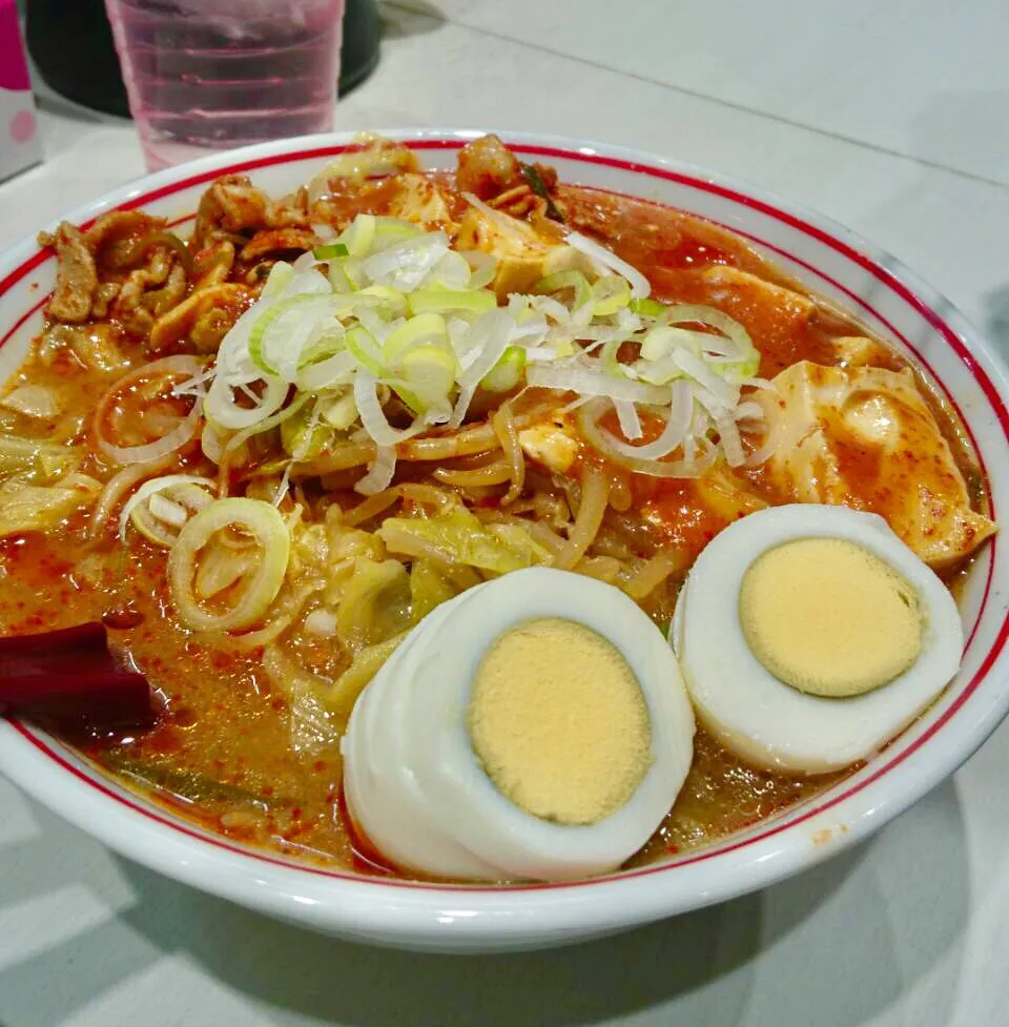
| the egg yolk at [560, 722] est. width | 1 in. |
| the shredded white leek real-world length | 4 in. |
| the shredded white leek or the cooked meat piece at [245, 209] in front | The shredded white leek. |
| the egg yolk at [560, 722] distance from viewpoint | 8 in. |
